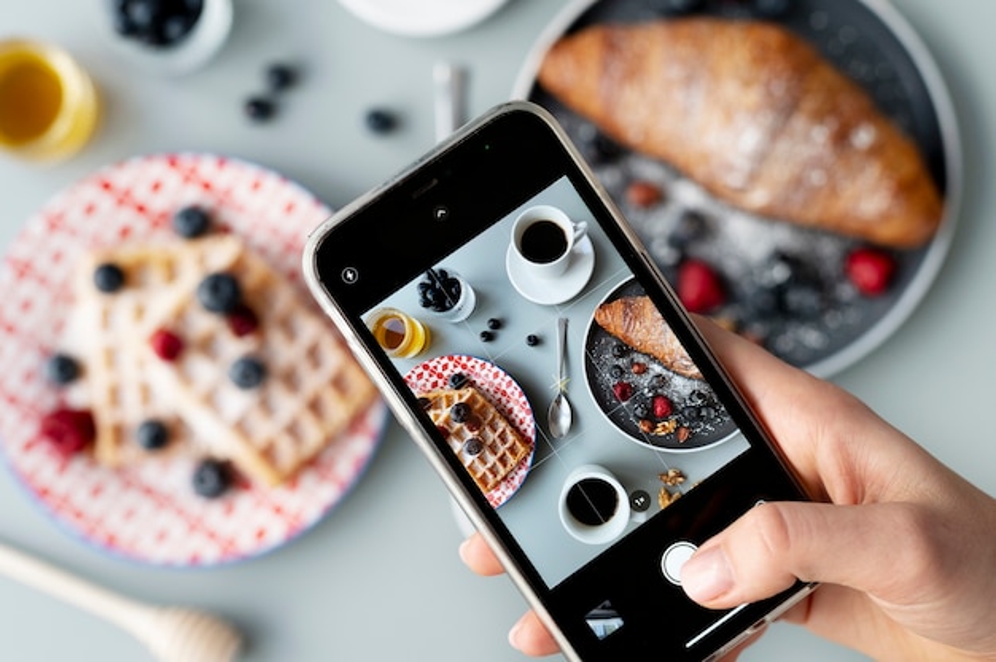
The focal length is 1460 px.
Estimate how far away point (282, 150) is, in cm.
61.7
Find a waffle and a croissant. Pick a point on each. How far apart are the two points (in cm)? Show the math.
Waffle: pixel (285, 354), depth ≈ 60.7 cm
Croissant: pixel (751, 123), depth ≈ 59.5 cm
Offset across the image ≈ 21.4 cm
Depth offset = 60.7 - 59.5 = 1.2 cm
Distance = √(offset across the image² + depth offset²) = √(21.4² + 1.2²) = 21.4 cm
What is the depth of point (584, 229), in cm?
47.6
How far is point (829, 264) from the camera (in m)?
0.600
